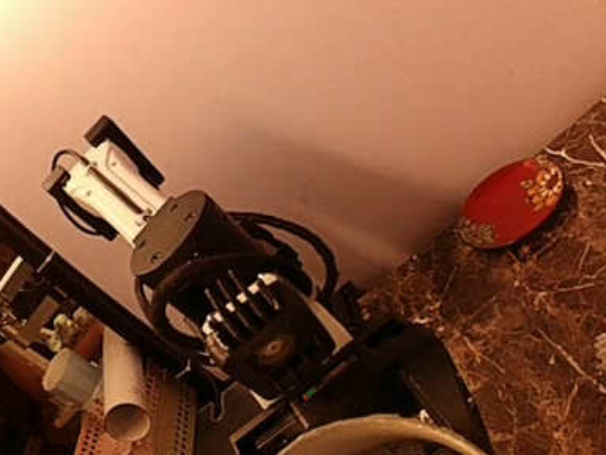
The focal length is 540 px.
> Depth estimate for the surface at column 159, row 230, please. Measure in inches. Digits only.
11.3
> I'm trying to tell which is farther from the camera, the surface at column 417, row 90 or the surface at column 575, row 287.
surface at column 417, row 90
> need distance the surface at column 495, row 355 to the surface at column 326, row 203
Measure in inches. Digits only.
13.0
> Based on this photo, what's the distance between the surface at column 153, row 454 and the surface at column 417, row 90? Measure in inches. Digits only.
25.0
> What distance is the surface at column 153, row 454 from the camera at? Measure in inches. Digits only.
28.2
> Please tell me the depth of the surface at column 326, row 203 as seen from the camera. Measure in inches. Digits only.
29.9
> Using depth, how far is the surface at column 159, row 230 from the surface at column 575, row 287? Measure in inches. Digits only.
16.7
